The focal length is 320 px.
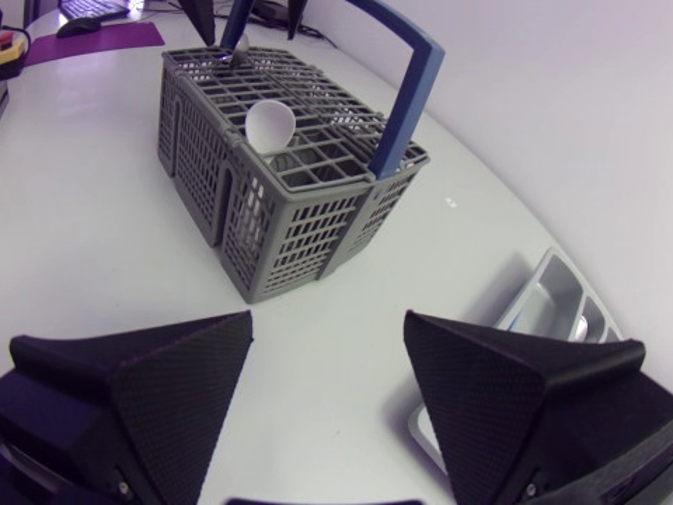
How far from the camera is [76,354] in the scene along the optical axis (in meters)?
0.041

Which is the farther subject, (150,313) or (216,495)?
(150,313)

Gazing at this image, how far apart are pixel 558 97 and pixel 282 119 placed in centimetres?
62.9

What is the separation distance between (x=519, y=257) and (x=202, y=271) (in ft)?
1.465

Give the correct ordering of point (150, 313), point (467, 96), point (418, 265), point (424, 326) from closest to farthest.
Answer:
point (424, 326)
point (150, 313)
point (418, 265)
point (467, 96)

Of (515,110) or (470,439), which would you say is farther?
(515,110)

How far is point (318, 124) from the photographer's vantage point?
0.210m

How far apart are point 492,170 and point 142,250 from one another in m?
0.694

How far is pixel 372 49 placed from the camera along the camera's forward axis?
791 millimetres

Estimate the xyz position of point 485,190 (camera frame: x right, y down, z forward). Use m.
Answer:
(0.285, -0.116, 0.554)

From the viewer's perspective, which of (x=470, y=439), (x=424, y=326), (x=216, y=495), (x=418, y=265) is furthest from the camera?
(x=418, y=265)

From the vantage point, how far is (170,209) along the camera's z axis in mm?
264

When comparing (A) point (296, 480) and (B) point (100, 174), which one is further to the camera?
(B) point (100, 174)

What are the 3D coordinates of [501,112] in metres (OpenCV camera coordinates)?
(0.367, -0.304, 0.590)

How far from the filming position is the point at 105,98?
0.328 metres

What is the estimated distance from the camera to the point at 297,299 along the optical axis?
0.259 metres

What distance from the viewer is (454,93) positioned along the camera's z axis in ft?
2.157

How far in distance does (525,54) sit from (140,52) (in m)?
0.796

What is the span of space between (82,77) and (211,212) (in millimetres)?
425

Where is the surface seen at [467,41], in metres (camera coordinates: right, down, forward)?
(0.311, -0.489, 0.581)

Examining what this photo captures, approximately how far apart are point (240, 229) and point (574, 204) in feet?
2.136

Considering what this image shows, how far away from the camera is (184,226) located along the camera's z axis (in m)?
0.260

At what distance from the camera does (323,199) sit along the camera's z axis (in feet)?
0.559
